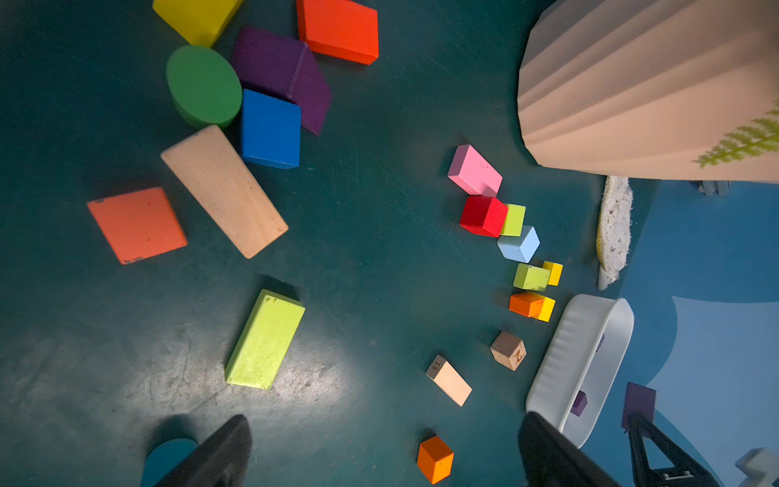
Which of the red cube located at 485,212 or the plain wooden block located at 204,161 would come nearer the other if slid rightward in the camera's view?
The plain wooden block
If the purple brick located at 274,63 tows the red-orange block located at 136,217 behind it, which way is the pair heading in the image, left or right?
Right
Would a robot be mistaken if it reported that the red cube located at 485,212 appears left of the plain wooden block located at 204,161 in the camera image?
Yes
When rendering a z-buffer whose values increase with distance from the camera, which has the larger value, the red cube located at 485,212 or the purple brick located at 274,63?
The red cube
